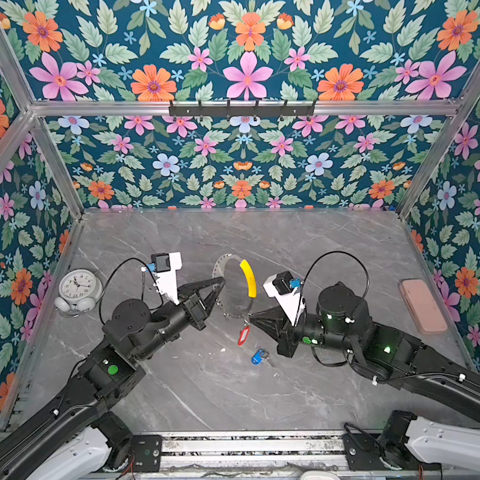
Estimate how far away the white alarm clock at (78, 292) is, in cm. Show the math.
Actual span ≈ 13.4 cm
Opposite edges: (71, 315), (84, 270)
Span in the image = √((84 - 71)² + (315 - 270)²) = 47 px
Focal length ≈ 340 px
Distance = focal length × actual span / span in the image = 340 × 13.4 / 47 = 96.9 cm
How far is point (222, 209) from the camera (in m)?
1.256
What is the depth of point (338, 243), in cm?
114.1
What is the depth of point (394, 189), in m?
1.207
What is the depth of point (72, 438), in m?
0.607
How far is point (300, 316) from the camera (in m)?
0.615
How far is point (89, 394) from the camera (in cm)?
50.5
